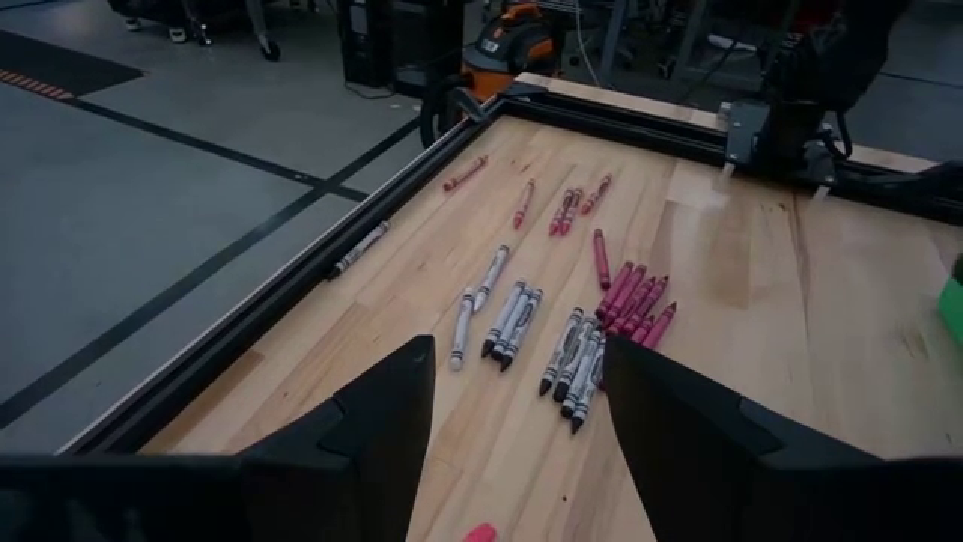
Input: If the picture loses rows of pixels from its bottom, does the magenta crayon at (x=626, y=265) outlast the grey crayon at (x=456, y=362)?
Output: yes
Input: If my eyes are on the magenta crayon at (x=626, y=265) and I'm where the camera is, should I glance left or right to spot the grey crayon at (x=456, y=362)?
Output: left
Input: If the magenta crayon at (x=626, y=265) tows the grey crayon at (x=456, y=362) behind it, which way is the pair heading in the image, left or right?
Output: right
